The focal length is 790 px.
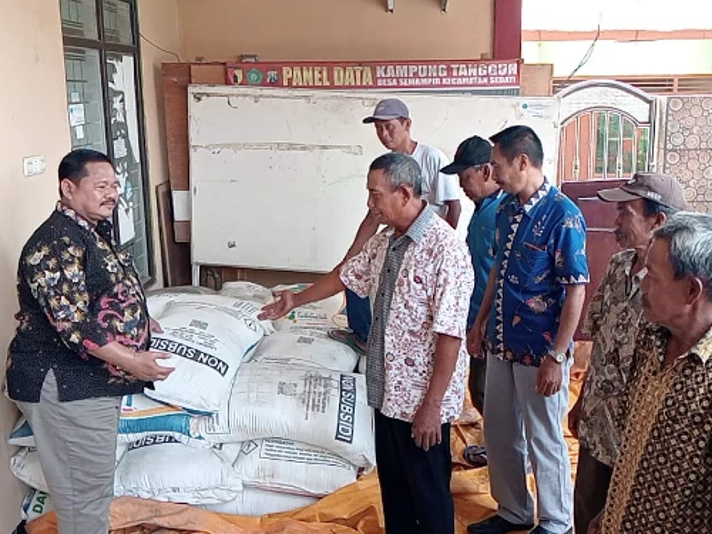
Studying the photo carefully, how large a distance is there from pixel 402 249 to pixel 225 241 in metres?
3.29

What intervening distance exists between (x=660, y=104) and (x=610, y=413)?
6164 mm

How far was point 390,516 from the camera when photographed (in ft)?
8.45

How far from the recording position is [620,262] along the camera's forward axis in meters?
2.14

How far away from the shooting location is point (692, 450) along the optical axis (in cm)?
141

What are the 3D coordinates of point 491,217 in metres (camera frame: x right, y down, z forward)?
(0.55, -0.20, 3.19)

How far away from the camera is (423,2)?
5.69 metres

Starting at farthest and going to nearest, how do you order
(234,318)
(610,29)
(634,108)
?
(610,29)
(634,108)
(234,318)

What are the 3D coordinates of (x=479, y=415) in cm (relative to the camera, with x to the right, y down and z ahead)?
(61, 73, 392)

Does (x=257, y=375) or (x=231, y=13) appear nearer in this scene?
(x=257, y=375)

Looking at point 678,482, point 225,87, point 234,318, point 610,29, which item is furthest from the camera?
point 610,29

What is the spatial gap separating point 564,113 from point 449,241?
549 cm

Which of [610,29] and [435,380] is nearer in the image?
[435,380]

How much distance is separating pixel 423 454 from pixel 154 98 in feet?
12.1

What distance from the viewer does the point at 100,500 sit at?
2569 millimetres

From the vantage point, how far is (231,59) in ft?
19.1

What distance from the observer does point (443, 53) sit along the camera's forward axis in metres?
5.74

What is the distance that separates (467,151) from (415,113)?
2059 mm

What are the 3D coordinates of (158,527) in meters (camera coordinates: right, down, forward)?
(-0.71, 0.93, 2.86)

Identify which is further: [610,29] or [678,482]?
[610,29]

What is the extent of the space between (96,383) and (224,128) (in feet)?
10.2

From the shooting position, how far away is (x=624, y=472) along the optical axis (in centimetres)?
160

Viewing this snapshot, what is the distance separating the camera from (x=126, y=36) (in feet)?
15.8
